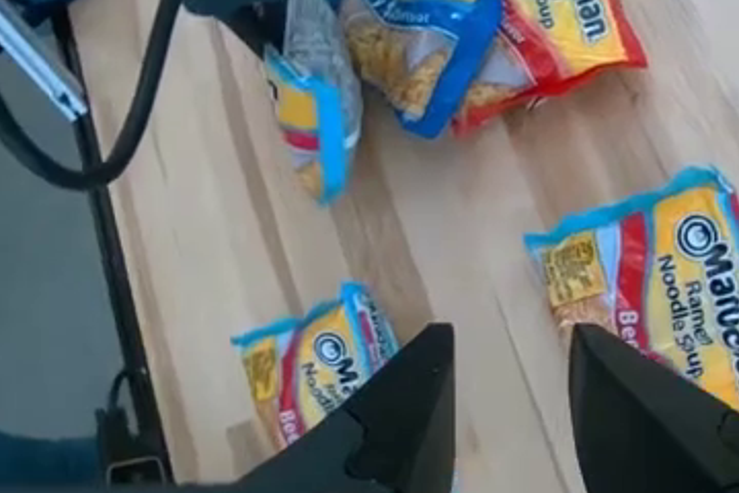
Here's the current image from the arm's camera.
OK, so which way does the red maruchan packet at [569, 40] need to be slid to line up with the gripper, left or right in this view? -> left
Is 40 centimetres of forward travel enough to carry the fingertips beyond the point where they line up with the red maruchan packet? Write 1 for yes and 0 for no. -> 1
